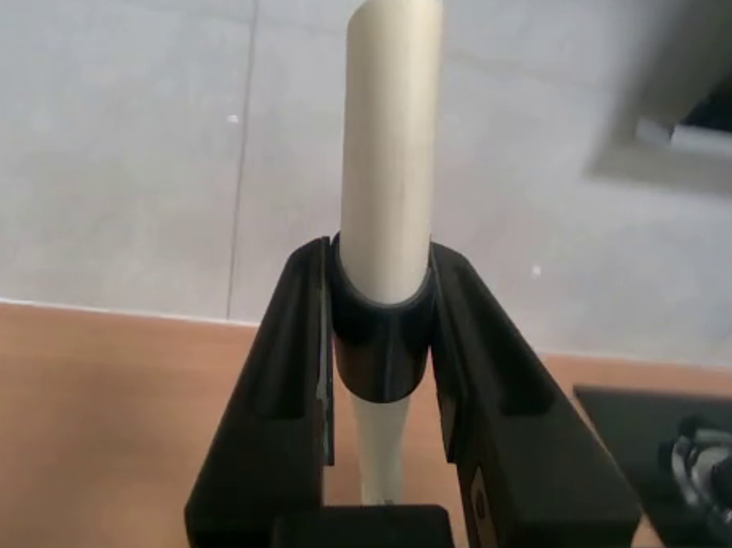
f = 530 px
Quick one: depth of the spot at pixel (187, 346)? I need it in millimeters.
The depth is 668 mm.
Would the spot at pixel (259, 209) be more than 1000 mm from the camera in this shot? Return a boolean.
false
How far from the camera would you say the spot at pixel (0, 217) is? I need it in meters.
It's 0.622 m away.
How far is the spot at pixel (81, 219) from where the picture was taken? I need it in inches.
I'd say 25.1 in.
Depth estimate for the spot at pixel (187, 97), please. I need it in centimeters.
About 56.6 cm.
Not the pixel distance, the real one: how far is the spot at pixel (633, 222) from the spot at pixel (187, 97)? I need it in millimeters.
614 mm
